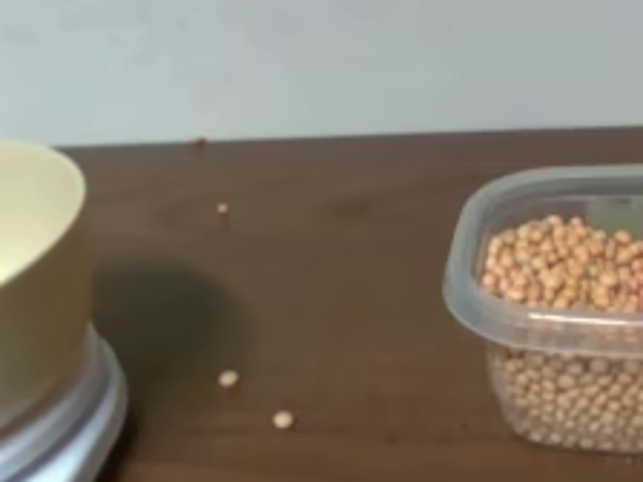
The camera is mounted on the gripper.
The z-distance from the camera to point <406, 101> is 0.620 m.
The image puts point <589, 463> at a depth of 0.335 m.
Measured from the camera, point <262, 15> is 0.612 m away.
Of point <188, 466> and point <136, 113>, the more distant from the viewpoint is point <136, 113>.
From point <188, 466> to point <136, 113> it is 0.348 m.
The scene depth at point <589, 196> is 0.382 m.
The range from the camera to point <288, 443> is 0.374 m.
